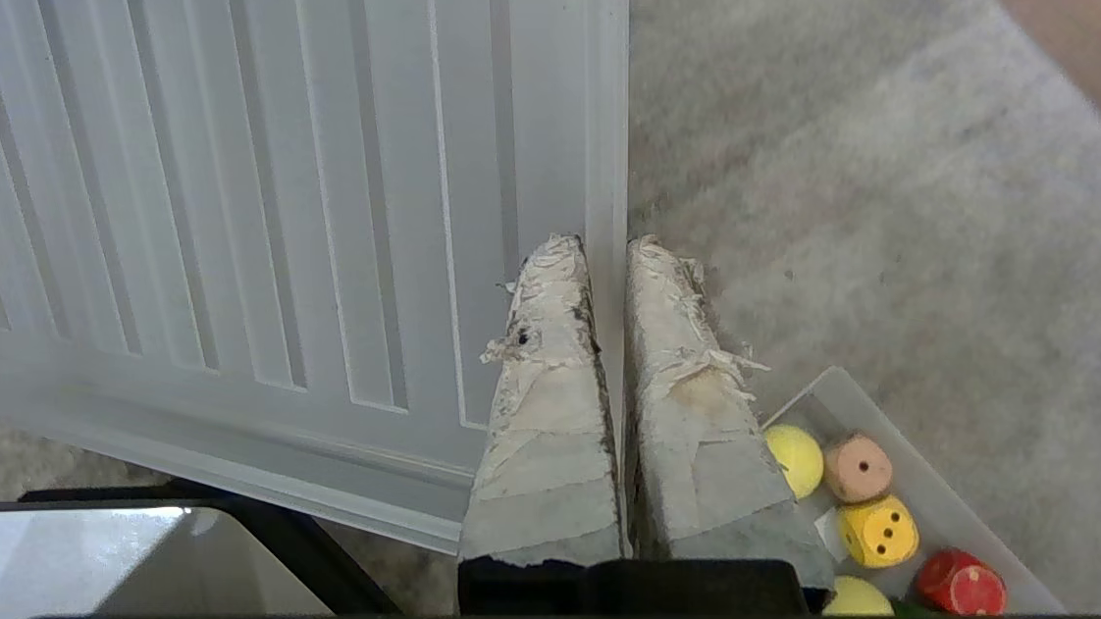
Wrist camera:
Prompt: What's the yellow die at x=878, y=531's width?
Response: 5.8 cm

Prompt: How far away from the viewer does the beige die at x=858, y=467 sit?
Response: 52.9 cm

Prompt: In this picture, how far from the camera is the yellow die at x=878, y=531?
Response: 51.7 cm

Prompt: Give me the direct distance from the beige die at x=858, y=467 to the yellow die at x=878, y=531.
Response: 5.2 cm

